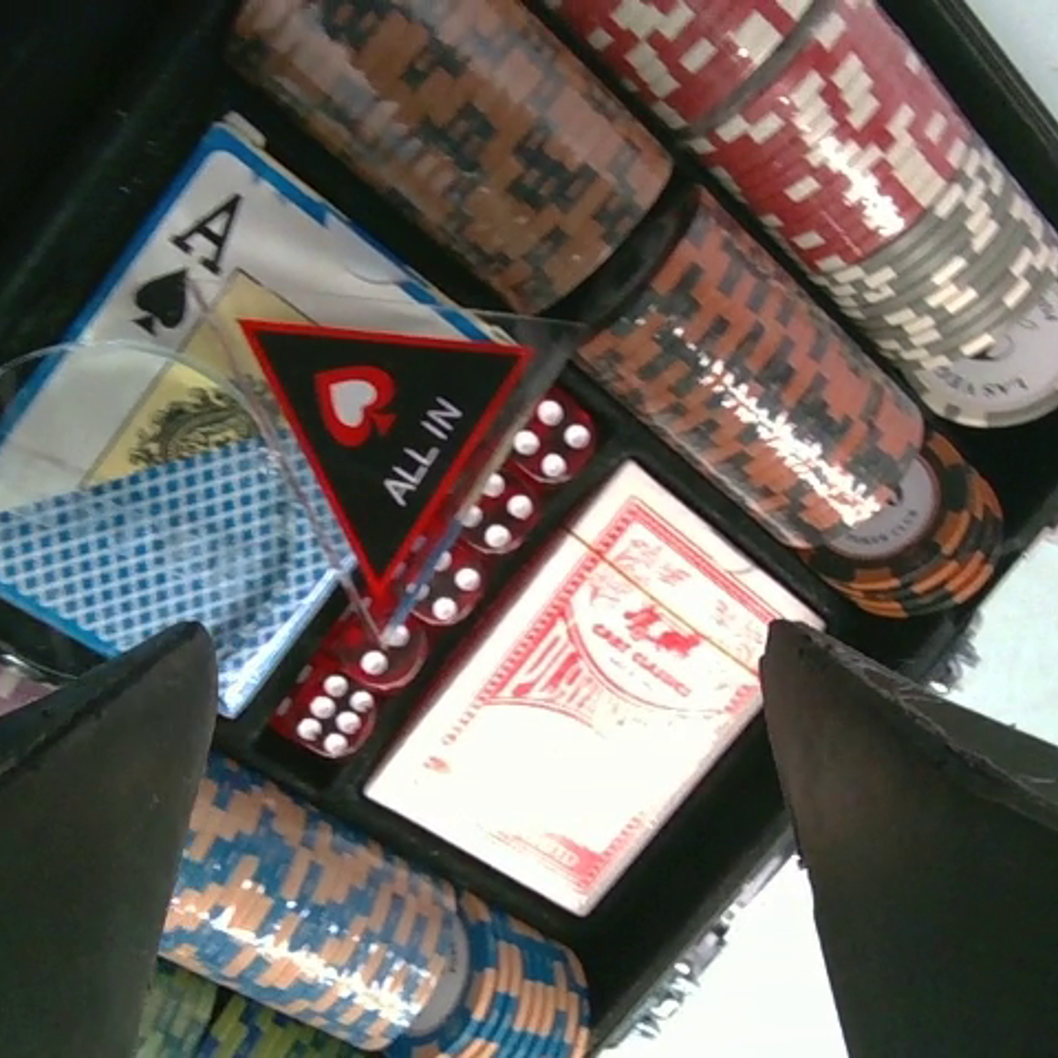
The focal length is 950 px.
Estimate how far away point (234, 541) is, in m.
0.173
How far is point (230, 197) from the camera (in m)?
0.161
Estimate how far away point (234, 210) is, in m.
0.161
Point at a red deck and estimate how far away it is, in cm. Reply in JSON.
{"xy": [594, 686], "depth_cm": 20.7}
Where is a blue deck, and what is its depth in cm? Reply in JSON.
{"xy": [109, 554], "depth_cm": 16.8}
